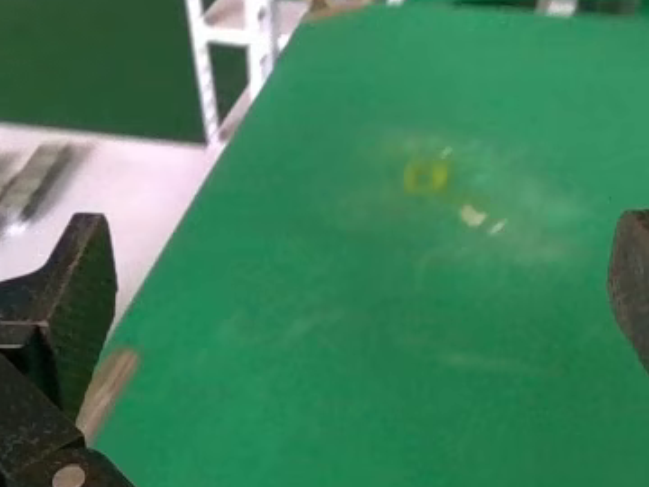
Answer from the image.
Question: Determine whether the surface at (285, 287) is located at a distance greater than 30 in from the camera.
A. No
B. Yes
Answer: A

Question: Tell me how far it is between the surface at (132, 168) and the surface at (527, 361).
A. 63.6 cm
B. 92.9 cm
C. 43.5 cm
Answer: C

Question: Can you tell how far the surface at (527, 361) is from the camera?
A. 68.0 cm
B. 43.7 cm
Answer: B

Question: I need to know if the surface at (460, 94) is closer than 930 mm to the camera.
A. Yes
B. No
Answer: A

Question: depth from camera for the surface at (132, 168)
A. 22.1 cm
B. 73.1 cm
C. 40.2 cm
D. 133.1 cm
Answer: B

